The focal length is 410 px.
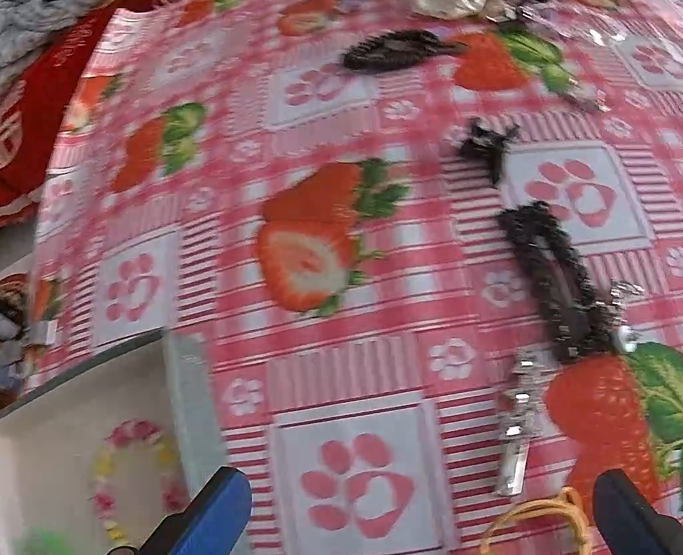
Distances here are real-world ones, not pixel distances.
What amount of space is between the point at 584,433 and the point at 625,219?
112 mm

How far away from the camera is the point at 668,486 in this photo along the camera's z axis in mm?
118

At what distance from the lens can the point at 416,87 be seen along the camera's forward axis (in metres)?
0.241

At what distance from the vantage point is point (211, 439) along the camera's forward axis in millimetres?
168

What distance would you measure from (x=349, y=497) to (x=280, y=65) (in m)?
0.294

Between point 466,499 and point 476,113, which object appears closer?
point 466,499

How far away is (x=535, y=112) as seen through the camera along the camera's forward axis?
0.701ft

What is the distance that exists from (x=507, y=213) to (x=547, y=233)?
0.022 meters

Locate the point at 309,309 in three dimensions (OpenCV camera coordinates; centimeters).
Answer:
(-1.5, 1.5, 19.5)

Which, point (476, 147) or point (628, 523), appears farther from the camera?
point (476, 147)

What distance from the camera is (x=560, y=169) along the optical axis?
7.61 inches

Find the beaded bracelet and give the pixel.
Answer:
(133, 477)

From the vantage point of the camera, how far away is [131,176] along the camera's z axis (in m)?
0.281

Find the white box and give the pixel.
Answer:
(50, 417)

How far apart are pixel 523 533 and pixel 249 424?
0.131m

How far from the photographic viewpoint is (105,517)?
0.171 metres

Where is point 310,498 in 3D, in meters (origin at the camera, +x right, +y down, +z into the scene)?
(-0.016, 0.093, 0.158)

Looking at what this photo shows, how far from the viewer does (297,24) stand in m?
0.314
